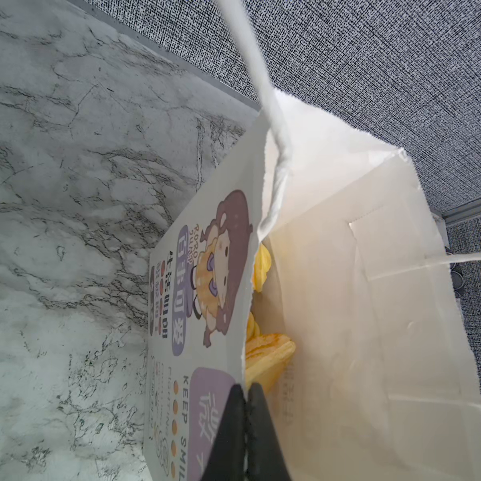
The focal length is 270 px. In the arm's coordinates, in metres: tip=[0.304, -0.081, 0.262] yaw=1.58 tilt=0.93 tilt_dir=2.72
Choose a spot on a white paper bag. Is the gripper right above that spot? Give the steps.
White paper bag: pixel (373, 326)
Spot straight below the gripper: (125, 367)
Error right in the image ≈ 0.109 m
Error up in the image ≈ 0.028 m
Image right, in the arm's axes = (cos(yaw), sin(yaw)) = (cos(1.58), sin(1.58)) = (-0.009, 1.000)
Image up, in the arm's axes = (-sin(yaw), cos(yaw)) = (-1.000, -0.009)
Move = error right × image right + error up × image up = 0.109 × (-0.009, 1.000) + 0.028 × (-1.000, -0.009) = (-0.029, 0.109) m
Target = tip + move = (0.304, -0.081) + (-0.029, 0.109) = (0.275, 0.028) m
Length of the move = √((-0.029)² + 0.109²) = 0.113 m
Lined up (within 0.02 m)? 0.113 ≥ 0.02, so no
